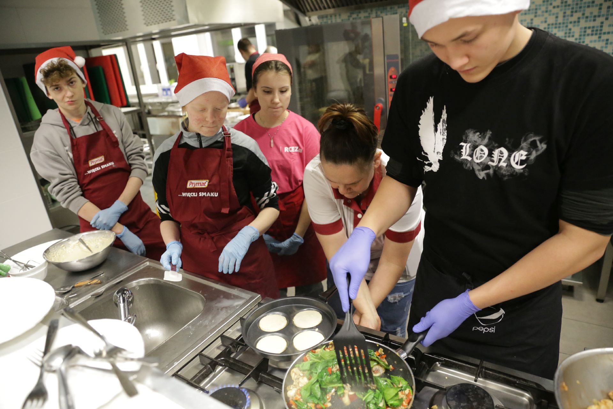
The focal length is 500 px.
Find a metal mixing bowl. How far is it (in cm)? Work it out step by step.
Location: (86, 260)
Opposite edges: (47, 261), (114, 241)
Span in the image = √((114 − 47)² + (261 − 241)²) = 70 px
Real span ≈ 25.5 cm
Depth = focal length × real span / span in the image = 500 × 25.5 / 70 = 182.1 cm
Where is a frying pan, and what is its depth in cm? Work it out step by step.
Location: (290, 328)
Opposite edges: (243, 336), (335, 312)
Span in the image = √((335 − 243)² + (336 − 312)²) = 95 px
Real span ≈ 27.3 cm
Depth = focal length × real span / span in the image = 500 × 27.3 / 95 = 143.7 cm
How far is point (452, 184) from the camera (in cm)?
127.5
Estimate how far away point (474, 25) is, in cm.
103.0
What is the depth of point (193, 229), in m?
1.97
